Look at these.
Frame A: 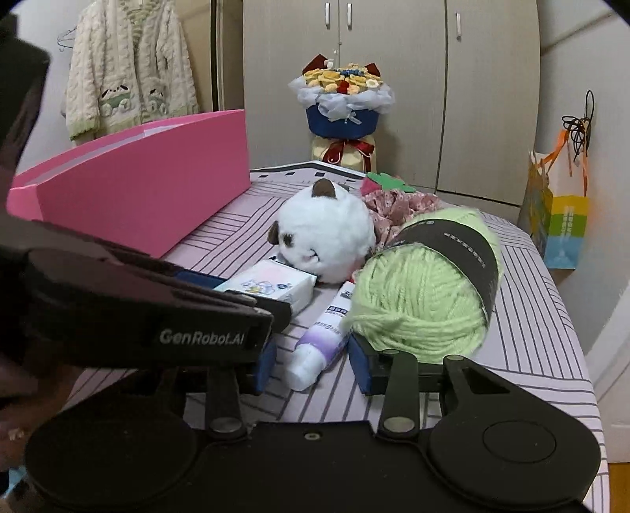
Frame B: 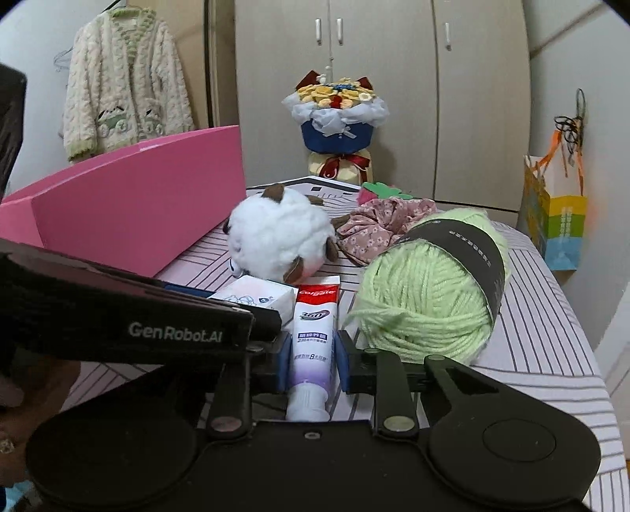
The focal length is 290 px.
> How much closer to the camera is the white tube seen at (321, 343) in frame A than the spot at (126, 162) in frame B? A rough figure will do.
36 mm
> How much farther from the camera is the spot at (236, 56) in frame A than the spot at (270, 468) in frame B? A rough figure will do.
969 mm
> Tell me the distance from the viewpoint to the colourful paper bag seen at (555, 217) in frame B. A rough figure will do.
456 mm
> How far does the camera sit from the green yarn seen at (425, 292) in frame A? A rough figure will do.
125 mm
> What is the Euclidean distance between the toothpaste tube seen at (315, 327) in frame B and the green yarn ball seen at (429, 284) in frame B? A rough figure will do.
65 mm
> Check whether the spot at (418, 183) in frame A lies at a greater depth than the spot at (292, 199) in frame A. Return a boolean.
true
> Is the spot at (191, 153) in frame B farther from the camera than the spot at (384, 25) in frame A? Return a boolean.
false
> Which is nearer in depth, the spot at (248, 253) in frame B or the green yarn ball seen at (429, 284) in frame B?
the green yarn ball seen at (429, 284) in frame B
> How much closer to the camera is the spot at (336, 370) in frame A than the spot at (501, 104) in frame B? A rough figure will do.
556 mm
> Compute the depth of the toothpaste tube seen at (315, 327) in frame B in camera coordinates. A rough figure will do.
155 mm
